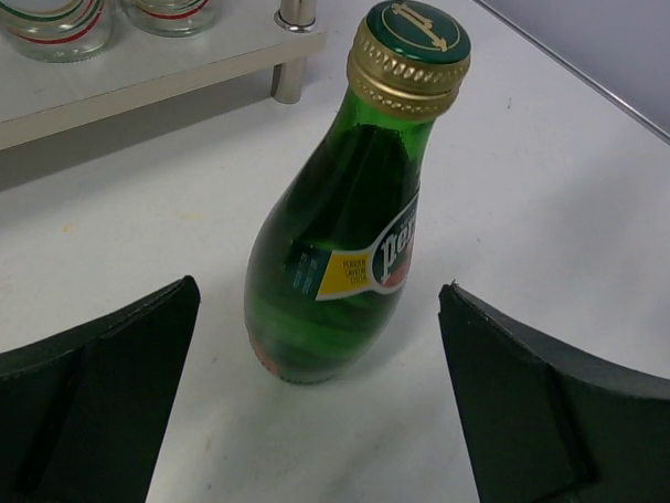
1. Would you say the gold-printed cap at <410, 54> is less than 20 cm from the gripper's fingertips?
yes
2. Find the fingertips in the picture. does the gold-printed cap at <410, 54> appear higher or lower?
higher
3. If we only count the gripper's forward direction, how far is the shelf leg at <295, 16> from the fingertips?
0.219 m
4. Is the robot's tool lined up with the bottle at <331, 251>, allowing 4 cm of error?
yes
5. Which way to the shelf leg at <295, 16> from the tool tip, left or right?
left
